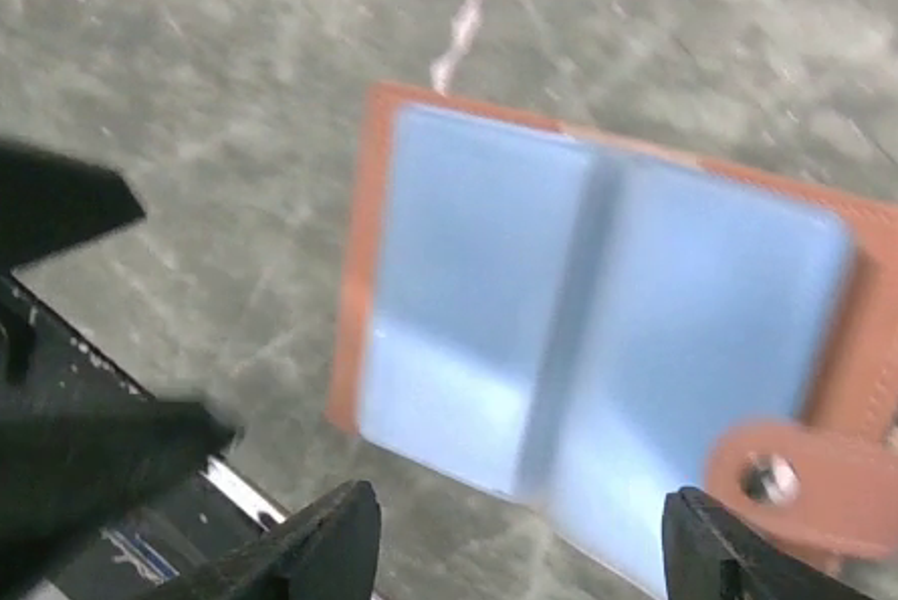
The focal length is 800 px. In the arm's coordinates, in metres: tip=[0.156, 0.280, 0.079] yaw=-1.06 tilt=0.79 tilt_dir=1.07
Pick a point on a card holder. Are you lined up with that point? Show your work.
Card holder: pixel (590, 324)
Where the gripper would land if it went straight down: (632, 432)
Gap right in the picture ≈ -0.014 m
Gap up in the picture ≈ 0.025 m
Picture right, in the arm's axes = (cos(yaw), sin(yaw)) = (cos(-1.06), sin(-1.06)) = (0.489, -0.872)
Picture up, in the arm's axes = (-sin(yaw), cos(yaw)) = (0.872, 0.489)
Move = gap right × picture right + gap up × picture up = -0.014 × (0.489, -0.872) + 0.025 × (0.872, 0.489) = (0.015, 0.024) m
New position = tip + move = (0.156, 0.280) + (0.015, 0.024) = (0.171, 0.304) m
Length of the move = √(0.015² + 0.024²) = 0.028 m
Lined up (within 0.02 m)? 0.028 ≥ 0.02, so no
